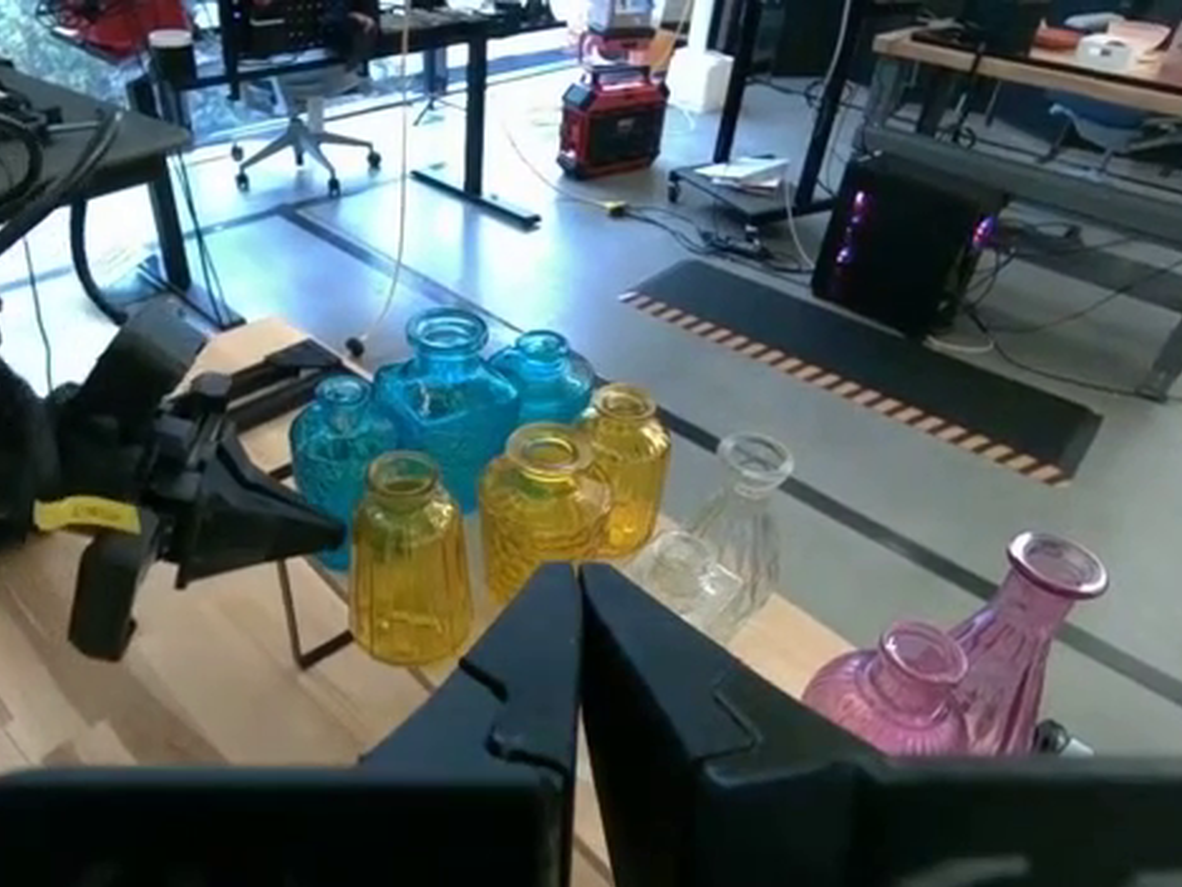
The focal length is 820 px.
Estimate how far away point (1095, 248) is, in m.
3.167
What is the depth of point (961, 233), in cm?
257.9
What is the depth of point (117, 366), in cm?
34.2
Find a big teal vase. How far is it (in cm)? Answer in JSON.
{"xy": [447, 399], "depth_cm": 46.4}
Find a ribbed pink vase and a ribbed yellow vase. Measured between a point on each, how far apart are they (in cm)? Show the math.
Ribbed pink vase: at (1057, 578), depth: about 30.6 cm
Ribbed yellow vase: at (543, 492), depth: about 41.6 cm
Offset in the image plane: about 19.1 cm
Depth offset = 41.6 - 30.6 = 11.0 cm
Straight-line distance = sqrt(offset in the image plane^2 + depth offset^2) = sqrt(19.1^2 + 11.0^2) = 22.0 cm
